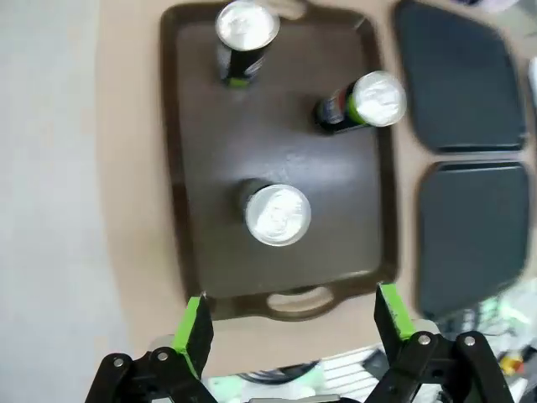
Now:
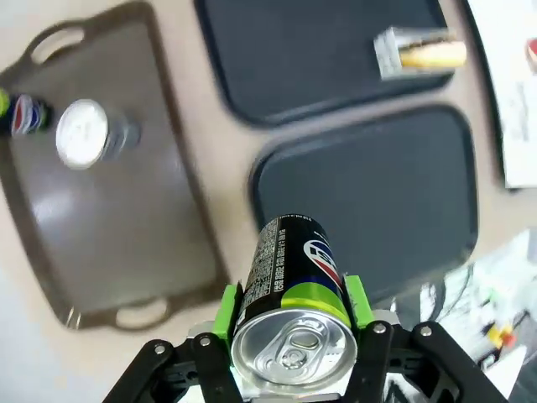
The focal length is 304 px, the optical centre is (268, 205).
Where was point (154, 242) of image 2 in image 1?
[336, 227]
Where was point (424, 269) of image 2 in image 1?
[497, 282]
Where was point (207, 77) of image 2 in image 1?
[402, 96]
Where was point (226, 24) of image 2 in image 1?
[417, 61]
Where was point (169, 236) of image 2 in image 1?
[351, 223]
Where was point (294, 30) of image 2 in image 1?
[455, 82]
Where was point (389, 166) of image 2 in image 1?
[492, 196]
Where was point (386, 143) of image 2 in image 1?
[492, 179]
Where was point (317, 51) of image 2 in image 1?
[466, 102]
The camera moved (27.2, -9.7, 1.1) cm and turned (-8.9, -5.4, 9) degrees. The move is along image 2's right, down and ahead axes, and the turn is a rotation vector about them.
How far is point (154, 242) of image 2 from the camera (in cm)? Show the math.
In image 1: (336, 227)
Lens distortion: too large to triangulate
Depth by eye ≈ 37.3 cm
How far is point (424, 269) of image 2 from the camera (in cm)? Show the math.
In image 1: (497, 282)
Lens distortion: too large to triangulate
Depth by eye ≈ 43.2 cm
